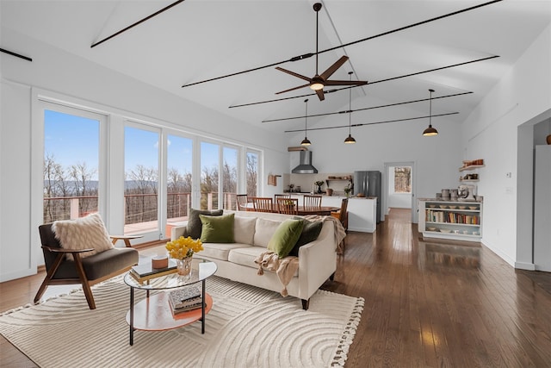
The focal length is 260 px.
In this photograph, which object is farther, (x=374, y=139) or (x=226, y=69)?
(x=374, y=139)

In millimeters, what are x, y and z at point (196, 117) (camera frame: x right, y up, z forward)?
(-1826, 1537, 5941)

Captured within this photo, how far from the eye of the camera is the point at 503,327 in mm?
2311

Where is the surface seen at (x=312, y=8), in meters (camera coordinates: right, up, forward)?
(0.60, 2.89, 4.22)

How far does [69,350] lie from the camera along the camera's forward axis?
1963mm

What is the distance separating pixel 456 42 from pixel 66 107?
5.88 m

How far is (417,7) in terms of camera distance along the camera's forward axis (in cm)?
324

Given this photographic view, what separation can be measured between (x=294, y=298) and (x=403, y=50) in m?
4.40

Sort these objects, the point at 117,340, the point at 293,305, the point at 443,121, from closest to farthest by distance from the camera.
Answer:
the point at 117,340 → the point at 293,305 → the point at 443,121

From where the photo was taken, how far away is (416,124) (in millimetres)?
8500

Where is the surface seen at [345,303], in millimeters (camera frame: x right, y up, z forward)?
(750, -1279, 2738)

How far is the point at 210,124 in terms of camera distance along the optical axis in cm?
635

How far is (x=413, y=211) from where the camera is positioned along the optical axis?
8.54 metres

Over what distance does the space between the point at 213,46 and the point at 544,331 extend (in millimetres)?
5505

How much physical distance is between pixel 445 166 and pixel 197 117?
759cm

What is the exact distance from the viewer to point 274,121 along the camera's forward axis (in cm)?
853

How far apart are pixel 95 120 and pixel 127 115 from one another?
19.2 inches

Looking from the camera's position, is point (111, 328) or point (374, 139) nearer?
point (111, 328)

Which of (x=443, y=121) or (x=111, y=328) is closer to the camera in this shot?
(x=111, y=328)

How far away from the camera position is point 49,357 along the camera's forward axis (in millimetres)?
1881

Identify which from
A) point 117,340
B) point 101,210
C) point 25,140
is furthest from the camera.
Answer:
point 101,210

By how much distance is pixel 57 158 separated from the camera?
12.7ft

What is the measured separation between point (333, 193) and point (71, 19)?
26.9ft
